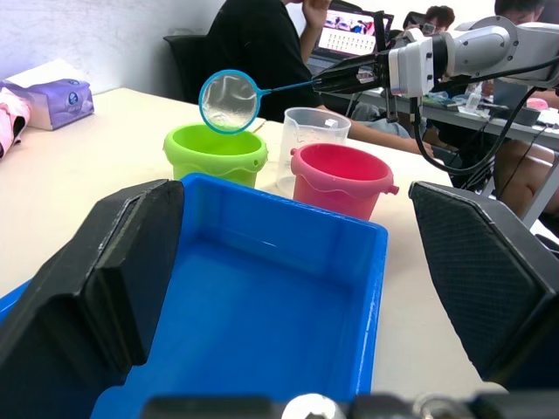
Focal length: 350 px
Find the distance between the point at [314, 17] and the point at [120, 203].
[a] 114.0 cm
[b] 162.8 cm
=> a
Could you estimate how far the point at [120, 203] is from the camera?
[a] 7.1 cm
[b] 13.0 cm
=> a
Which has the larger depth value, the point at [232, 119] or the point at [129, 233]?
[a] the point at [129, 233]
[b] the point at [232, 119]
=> b
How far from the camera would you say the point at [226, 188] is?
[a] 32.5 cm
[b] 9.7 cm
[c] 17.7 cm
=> a
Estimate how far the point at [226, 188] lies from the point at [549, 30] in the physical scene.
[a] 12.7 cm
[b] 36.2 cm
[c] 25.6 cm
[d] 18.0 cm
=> b
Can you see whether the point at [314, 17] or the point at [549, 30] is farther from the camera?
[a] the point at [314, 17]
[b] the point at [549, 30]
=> a
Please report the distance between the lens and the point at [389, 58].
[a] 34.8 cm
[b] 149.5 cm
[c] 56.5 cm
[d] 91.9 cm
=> a
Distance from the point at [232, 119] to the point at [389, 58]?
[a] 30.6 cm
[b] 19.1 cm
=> b
